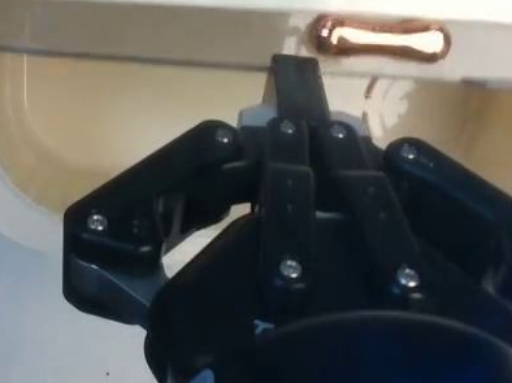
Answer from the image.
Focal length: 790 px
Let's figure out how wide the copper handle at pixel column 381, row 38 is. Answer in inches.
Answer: 0.4 inches
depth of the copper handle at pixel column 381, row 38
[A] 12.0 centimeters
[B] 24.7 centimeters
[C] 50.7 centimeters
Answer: B
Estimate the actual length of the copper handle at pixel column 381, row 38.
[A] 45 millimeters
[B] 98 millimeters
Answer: A
